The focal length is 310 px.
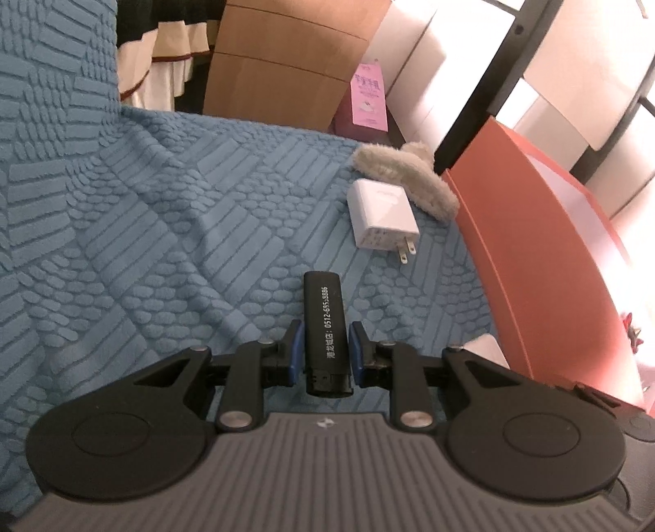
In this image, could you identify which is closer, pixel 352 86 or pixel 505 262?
pixel 505 262

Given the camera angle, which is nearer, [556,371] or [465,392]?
[465,392]

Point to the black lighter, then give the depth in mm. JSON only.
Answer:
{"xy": [326, 327], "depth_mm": 163}

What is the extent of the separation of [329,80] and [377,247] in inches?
29.54

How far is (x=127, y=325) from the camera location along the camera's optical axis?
15.6cm

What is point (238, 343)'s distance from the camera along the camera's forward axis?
0.570 ft

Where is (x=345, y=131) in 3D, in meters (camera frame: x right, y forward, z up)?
(0.077, 1.092, 0.471)

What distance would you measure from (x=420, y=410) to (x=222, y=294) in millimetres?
156

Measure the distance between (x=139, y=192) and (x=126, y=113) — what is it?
0.118 metres

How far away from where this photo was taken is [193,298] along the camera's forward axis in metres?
0.180

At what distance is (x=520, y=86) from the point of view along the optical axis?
605mm

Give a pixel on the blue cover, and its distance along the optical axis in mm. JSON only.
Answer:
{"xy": [164, 246], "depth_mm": 194}

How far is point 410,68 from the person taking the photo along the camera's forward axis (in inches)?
44.67

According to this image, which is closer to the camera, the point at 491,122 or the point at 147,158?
the point at 147,158

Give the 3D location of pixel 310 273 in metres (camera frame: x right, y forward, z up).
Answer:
(-0.009, 0.197, -0.011)

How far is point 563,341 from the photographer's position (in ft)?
0.579

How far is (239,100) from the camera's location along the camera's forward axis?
815mm

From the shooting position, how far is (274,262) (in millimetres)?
218

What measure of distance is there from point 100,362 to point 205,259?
0.100 meters
